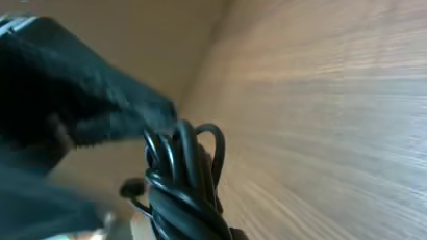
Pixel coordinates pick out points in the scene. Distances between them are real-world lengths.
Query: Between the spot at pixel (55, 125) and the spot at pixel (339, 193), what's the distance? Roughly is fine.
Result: ~0.21 meters.
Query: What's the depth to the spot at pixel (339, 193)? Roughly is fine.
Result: ~0.27 meters.
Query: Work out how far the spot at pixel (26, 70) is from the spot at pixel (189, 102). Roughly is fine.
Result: ~0.69 meters.
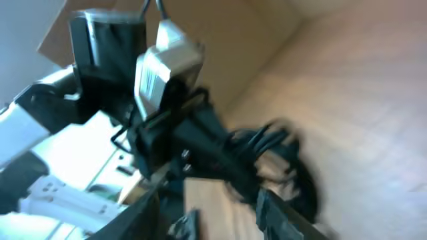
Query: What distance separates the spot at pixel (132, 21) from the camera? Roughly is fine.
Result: ~0.20 meters.
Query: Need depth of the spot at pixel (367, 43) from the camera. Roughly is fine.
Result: ~0.46 meters.
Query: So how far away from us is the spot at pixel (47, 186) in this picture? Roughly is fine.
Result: ~0.37 meters.
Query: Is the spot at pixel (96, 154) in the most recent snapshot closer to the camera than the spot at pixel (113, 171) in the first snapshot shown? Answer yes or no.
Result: No.
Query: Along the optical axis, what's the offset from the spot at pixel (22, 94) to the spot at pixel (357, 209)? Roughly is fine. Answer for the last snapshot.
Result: ~0.05 meters.
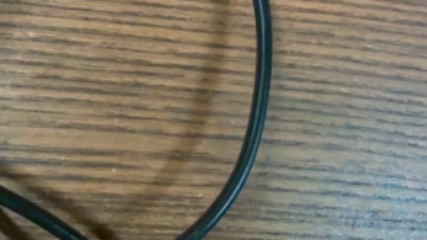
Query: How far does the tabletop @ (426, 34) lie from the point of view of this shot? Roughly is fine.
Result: ~0.13 meters.
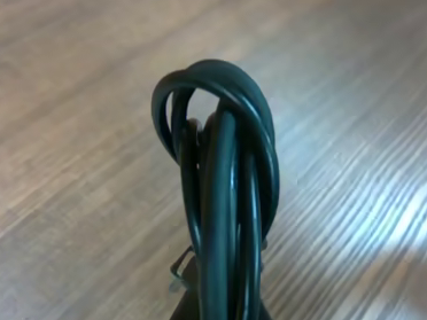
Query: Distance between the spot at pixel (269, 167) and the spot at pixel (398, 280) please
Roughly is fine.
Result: ~0.32 meters.
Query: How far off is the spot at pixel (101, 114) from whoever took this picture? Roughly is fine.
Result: ~0.29 meters.
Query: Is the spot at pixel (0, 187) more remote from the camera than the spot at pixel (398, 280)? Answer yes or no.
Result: No.
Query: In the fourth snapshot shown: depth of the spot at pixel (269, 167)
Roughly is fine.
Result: ~0.08 meters.
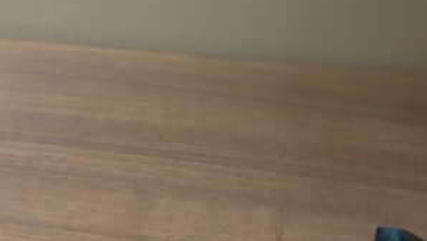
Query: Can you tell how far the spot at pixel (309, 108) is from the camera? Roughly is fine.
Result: ~0.52 meters.
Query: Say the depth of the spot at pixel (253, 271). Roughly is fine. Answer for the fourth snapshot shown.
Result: ~0.07 meters.
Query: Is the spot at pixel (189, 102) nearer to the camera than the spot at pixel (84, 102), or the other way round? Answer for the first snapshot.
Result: The spot at pixel (84, 102).
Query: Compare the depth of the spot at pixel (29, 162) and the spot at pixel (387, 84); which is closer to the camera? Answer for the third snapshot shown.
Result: The spot at pixel (29, 162).
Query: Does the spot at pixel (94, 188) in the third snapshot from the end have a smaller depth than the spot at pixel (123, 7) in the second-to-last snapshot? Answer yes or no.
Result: Yes.
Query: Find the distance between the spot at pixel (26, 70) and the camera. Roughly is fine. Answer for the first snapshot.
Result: ~0.15 meters.
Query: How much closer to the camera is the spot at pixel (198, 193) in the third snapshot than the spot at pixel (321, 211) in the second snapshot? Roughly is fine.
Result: 0.20 meters.
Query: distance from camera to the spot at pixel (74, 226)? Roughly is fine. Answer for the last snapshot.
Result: ~0.34 meters.
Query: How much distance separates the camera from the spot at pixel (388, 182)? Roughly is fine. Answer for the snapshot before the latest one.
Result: ~0.37 meters.
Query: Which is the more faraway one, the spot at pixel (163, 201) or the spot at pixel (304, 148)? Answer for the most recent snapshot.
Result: The spot at pixel (304, 148).
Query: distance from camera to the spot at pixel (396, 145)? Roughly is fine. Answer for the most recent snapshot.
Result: ~0.48 meters.
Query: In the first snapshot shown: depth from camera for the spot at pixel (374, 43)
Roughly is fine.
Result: ~0.31 meters.
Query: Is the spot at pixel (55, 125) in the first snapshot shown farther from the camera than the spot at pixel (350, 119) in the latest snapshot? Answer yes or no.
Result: No.
